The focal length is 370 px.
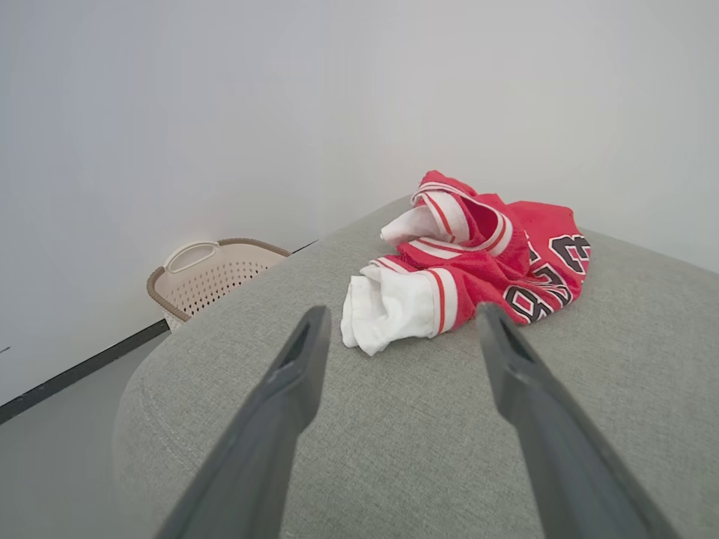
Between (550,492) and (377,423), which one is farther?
(377,423)

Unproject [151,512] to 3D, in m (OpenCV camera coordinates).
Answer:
(-0.114, 0.134, 0.217)

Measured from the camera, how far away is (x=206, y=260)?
3.307ft

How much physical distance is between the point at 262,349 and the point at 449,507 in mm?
167

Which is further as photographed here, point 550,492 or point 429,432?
point 429,432

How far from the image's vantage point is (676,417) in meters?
0.220

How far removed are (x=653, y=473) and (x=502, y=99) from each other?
615 millimetres

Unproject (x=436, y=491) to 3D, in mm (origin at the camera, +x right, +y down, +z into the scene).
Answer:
(43, 125, 207)

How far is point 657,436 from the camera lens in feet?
0.697

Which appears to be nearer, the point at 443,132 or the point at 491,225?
the point at 491,225

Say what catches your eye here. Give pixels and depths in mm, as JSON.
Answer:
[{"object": "garment", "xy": [483, 261], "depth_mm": 295}]

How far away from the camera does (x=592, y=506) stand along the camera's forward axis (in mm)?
53

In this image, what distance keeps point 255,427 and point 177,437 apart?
214 mm

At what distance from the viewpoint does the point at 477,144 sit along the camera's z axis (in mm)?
699

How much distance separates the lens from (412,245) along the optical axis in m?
0.330

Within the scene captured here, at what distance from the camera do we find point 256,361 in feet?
0.926

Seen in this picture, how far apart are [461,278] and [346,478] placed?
153 millimetres

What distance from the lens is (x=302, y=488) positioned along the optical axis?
216 millimetres
